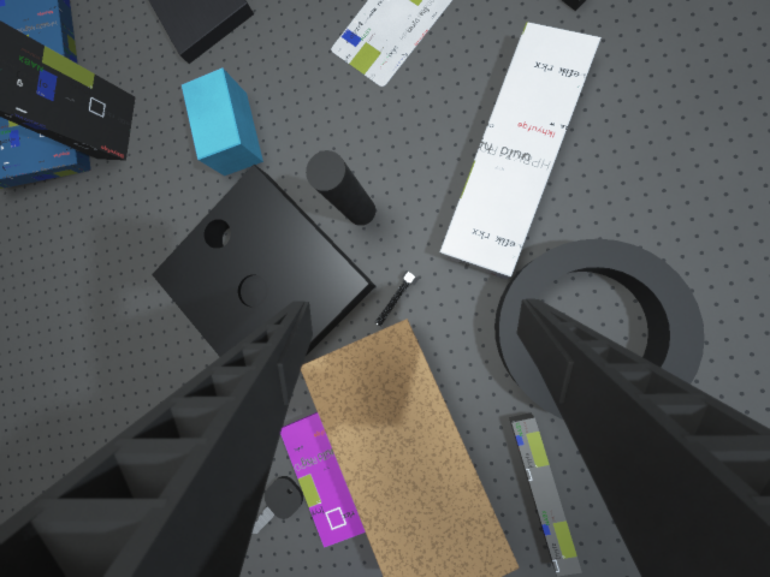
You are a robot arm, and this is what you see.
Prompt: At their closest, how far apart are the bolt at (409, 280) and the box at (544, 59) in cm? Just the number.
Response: 2

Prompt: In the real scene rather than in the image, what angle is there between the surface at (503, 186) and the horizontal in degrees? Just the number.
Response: 0

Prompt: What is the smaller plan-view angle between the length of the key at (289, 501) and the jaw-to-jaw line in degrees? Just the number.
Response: 46

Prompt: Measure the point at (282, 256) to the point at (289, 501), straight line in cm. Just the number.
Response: 17

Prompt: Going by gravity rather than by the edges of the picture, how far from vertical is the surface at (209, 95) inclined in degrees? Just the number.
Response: 90

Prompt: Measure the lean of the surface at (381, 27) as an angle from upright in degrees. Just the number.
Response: 90

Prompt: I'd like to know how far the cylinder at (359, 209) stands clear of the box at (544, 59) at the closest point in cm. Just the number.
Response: 6

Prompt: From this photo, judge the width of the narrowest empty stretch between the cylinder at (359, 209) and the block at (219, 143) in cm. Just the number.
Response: 8

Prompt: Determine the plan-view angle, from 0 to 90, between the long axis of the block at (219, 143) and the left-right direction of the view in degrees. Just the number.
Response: 75

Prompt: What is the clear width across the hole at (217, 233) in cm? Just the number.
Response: 2

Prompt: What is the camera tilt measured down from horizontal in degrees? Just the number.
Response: 79

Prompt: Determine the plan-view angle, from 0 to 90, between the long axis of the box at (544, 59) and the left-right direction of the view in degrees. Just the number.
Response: 69

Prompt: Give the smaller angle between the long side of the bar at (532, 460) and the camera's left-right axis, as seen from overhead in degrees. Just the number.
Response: 75

